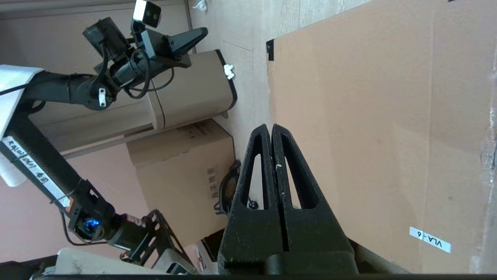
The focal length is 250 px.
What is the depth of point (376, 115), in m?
0.292
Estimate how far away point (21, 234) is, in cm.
107.1
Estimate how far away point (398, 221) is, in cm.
28.6
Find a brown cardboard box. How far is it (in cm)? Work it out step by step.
Position in the image: (183, 156)
Edge pixels: (144, 197), (225, 174)
Size in the image = sqrt((225 - 144)^2 + (197 - 174)^2) = 84 px
Actual size ≈ 36.2 cm
Depth = focal length * actual size / size in the image = 250 * 36.2 / 84 = 107.7 cm
